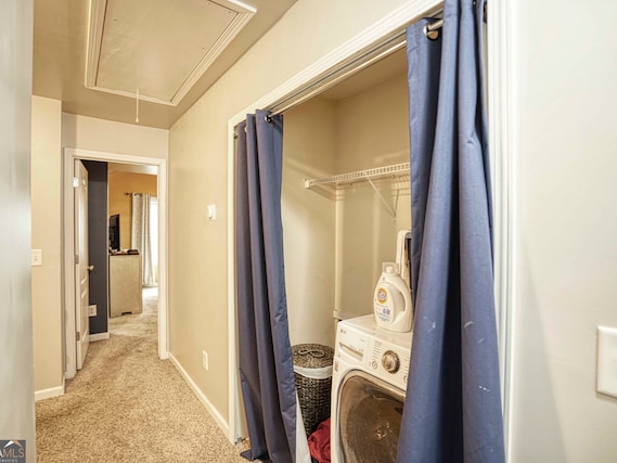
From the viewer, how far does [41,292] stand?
8.45 ft

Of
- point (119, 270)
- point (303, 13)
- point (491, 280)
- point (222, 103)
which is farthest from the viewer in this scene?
point (119, 270)

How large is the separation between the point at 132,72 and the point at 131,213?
19.1 feet

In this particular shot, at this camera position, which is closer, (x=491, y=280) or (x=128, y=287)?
(x=491, y=280)

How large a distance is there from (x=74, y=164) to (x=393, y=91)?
2779 millimetres

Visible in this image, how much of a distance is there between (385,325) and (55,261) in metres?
2.70

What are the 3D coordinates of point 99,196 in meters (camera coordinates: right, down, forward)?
(-2.56, -0.42, 3.94)

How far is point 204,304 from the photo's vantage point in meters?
2.45

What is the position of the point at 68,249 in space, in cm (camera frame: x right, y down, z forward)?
(-212, 16, 284)

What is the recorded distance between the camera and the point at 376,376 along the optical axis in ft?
3.84

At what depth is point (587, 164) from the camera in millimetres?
683

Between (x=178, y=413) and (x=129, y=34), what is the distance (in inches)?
96.0

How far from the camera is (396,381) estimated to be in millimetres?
1095

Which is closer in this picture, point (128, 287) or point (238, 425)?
point (238, 425)

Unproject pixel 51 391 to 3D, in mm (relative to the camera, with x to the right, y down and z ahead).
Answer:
(-2042, 1274, 2549)

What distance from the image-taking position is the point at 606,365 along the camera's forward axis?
653 mm

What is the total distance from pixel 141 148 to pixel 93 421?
2360 millimetres

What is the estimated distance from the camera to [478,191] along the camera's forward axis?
0.78 m

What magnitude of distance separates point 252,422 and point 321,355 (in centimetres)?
55

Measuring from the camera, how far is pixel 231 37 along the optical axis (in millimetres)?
1743

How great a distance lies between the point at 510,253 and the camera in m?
0.78

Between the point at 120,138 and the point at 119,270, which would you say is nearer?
the point at 120,138

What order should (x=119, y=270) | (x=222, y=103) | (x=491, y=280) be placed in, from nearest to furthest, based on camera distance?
(x=491, y=280), (x=222, y=103), (x=119, y=270)
